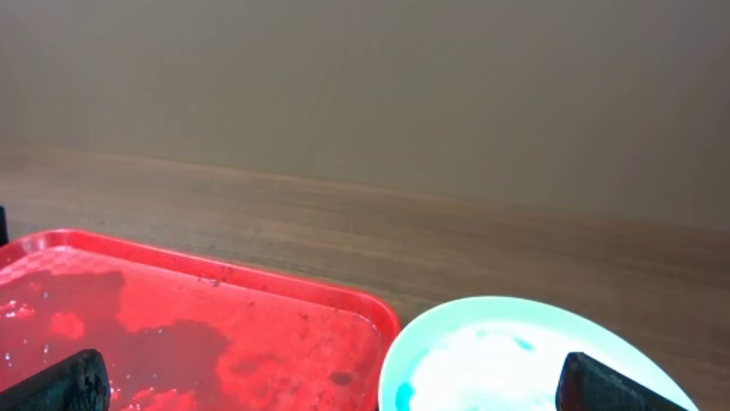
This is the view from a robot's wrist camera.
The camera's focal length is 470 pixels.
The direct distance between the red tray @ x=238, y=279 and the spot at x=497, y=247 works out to 27.2 cm.
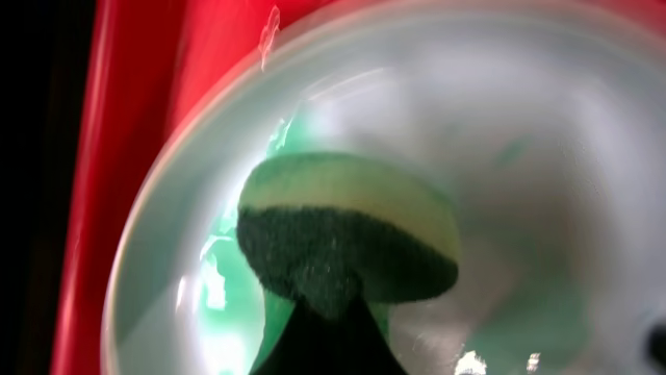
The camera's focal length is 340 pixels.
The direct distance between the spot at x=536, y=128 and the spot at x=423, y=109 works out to 3.5 cm.
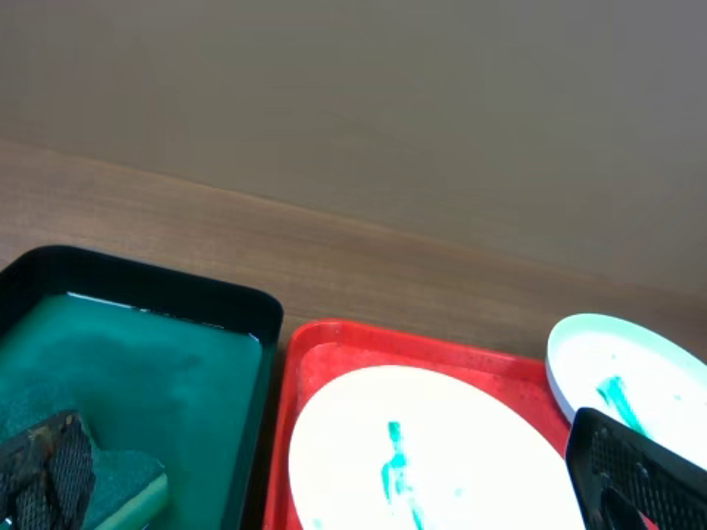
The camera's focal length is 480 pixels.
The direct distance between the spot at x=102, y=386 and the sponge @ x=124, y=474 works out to 8.9 cm.
